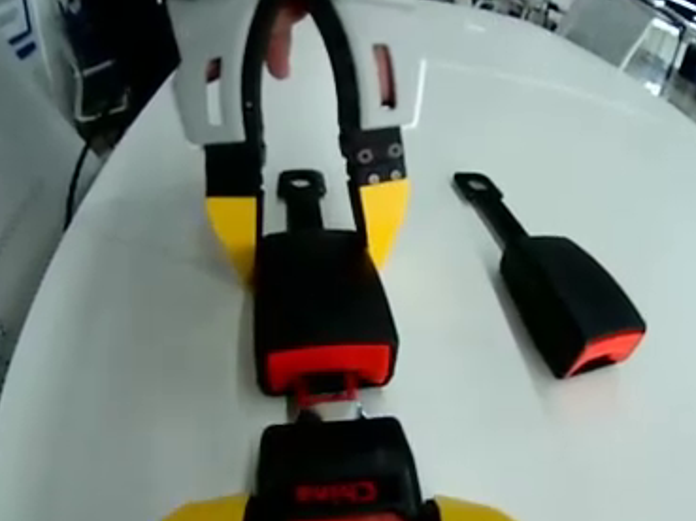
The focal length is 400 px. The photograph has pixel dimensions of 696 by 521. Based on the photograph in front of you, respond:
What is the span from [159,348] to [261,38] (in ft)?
0.439

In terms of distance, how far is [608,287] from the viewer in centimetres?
15.9

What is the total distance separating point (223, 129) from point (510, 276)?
14.6cm

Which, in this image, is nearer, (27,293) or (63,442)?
(63,442)

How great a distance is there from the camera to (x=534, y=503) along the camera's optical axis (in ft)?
0.383

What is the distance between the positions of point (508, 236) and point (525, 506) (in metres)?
0.141

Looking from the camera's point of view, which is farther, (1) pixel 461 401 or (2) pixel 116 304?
(2) pixel 116 304

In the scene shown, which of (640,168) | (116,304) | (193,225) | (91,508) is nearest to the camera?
(91,508)

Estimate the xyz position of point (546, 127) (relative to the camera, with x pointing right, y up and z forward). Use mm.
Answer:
(208, 147, 371)

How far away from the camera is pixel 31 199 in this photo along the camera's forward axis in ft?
0.657

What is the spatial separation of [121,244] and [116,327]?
60mm

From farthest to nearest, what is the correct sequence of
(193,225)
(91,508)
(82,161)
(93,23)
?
(93,23) > (82,161) > (193,225) > (91,508)

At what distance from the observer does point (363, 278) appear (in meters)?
0.152

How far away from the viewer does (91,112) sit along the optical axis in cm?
141.1

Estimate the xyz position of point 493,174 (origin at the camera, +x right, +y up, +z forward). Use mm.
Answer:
(106, 65, 276)

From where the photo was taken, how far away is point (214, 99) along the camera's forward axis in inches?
5.48

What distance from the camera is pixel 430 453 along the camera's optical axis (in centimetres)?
13.0

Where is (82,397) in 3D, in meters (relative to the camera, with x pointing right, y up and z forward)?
(-0.111, -0.053, 0.132)

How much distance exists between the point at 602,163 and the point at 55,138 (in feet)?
1.550

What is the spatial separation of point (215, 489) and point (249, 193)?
0.112 m

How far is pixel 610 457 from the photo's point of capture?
0.129 m

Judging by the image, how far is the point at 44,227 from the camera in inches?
8.25

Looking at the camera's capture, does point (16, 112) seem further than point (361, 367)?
Yes
